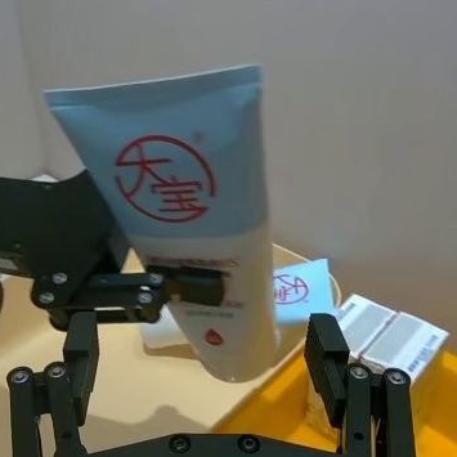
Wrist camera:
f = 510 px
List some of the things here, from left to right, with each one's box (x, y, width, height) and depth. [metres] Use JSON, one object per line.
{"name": "white small box", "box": [336, 295, 60, 67], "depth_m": 0.368}
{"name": "white small box", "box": [360, 313, 89, 120], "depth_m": 0.342}

